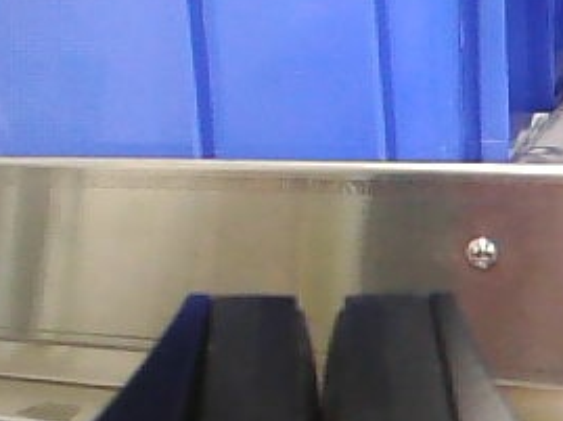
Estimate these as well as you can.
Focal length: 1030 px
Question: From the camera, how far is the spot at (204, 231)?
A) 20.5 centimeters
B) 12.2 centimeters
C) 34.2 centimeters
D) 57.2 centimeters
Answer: C)

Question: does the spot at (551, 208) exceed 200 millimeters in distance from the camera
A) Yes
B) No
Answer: A)

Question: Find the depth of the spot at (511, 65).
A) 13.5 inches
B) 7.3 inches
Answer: A)

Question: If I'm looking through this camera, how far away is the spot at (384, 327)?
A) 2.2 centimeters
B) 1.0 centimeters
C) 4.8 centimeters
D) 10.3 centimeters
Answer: D)

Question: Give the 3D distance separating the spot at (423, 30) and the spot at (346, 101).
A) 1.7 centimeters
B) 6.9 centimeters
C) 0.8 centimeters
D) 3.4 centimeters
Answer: D)

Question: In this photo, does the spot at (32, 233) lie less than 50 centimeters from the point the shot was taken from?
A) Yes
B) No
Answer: A)

